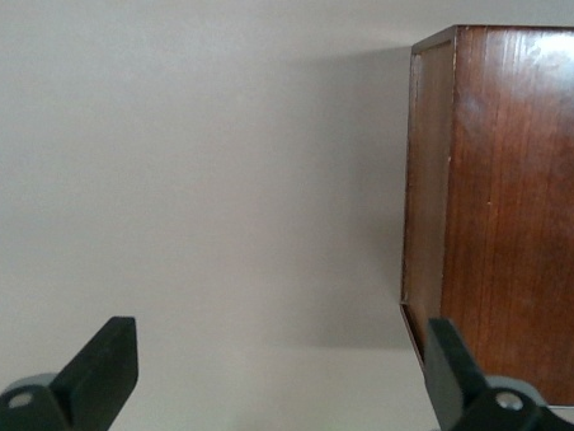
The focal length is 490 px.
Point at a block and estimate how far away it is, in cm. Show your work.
Location: (559, 232)
Opposite edges: (556, 403), (565, 28)
Size in the image = √((565 − 556)² + (403 − 28)²) = 375 px
Actual size ≈ 33.7 cm
Depth = focal length × actual size / size in the image = 490 × 33.7 / 375 = 44.0 cm
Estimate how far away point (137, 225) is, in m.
0.656
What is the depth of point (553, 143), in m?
0.419
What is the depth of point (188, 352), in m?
0.679
